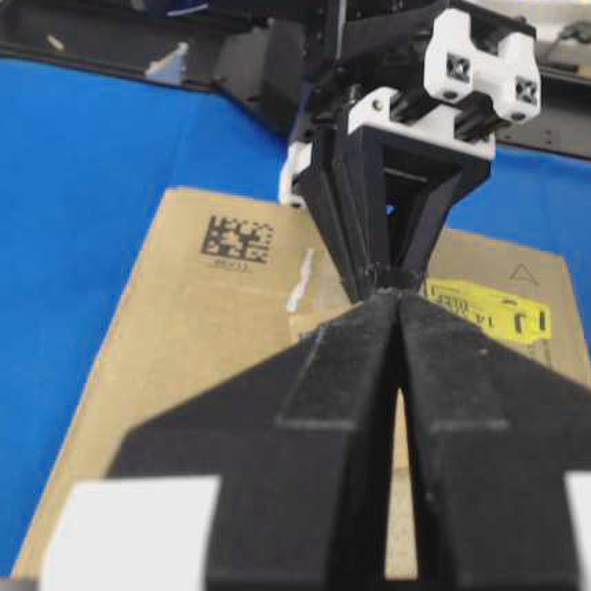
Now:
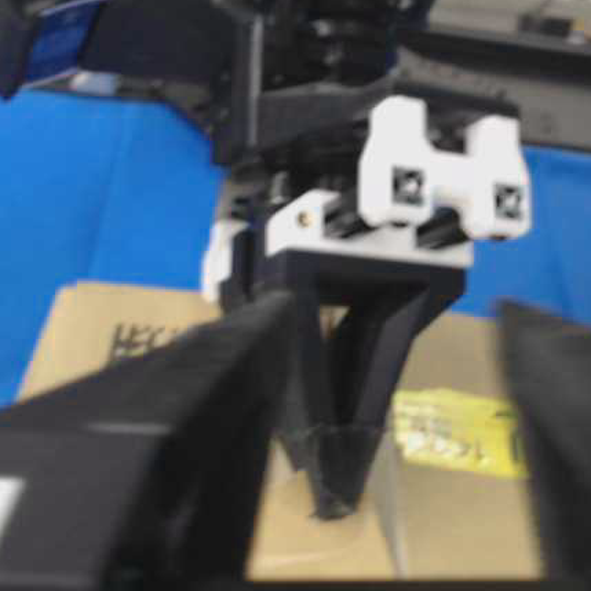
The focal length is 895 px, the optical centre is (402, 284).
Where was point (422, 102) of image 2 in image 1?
[468, 15]
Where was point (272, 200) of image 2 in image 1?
[349, 102]
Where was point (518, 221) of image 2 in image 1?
[532, 104]
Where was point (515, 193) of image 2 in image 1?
[531, 86]
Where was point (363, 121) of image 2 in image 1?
[424, 33]
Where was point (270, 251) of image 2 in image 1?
[349, 130]
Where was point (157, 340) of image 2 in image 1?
[243, 229]
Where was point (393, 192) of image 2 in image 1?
[447, 69]
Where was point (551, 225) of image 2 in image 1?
[550, 213]
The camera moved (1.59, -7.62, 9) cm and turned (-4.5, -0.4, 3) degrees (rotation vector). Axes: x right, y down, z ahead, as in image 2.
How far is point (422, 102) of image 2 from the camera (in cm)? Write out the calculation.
Same point in image 1: (468, 15)
Lens distortion: small
Without the rotation = (468, 15) rotated by (4.5, 0.4, -3) degrees = (460, -67)
Disparity in y = -67 - 102 = -169 px
Pixels from centre = -67 - 284 = -351 px
Depth = (focal length * move down - pixels from centre * move ahead) / disparity = (895 * (-7.62) - (-351) * 9) / (-169) = (-6819.9 - (-3159)) / (-169) = -3660.9 / (-169) = 21.7 cm
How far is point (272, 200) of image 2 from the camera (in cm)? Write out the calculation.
Same point in image 1: (349, 102)
Lens distortion: small
Without the rotation = (349, 102) rotated by (4.5, 0.4, -3) degrees = (343, 31)
Disparity in y = 31 - 200 = -169 px
Pixels from centre = 31 - 284 = -253 px
Depth = (focal length * move down - pixels from centre * move ahead) / disparity = (895 * (-7.62) - (-253) * 9) / (-169) = (-6819.9 - (-2277)) / (-169) = -4542.9 / (-169) = 26.9 cm
